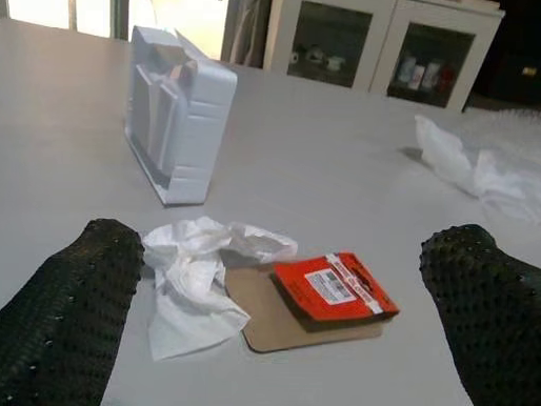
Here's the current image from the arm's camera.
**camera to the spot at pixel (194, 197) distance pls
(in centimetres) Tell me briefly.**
Estimated at 30.8 centimetres.

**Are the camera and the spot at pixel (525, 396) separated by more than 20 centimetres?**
No

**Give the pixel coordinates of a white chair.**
I can't spot any white chair.

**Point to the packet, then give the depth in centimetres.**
(331, 286), 24.6 centimetres

